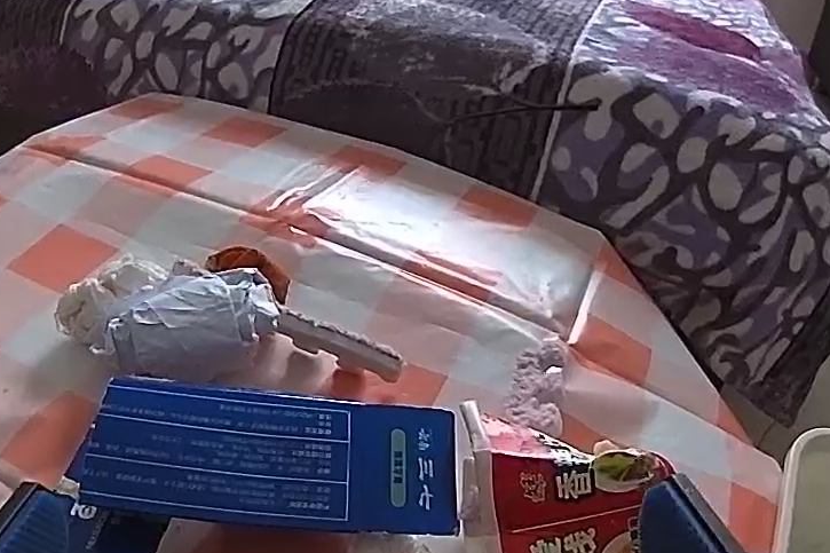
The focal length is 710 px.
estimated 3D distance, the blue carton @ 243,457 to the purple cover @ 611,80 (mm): 462
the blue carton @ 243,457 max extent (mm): 147
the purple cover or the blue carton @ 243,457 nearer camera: blue carton
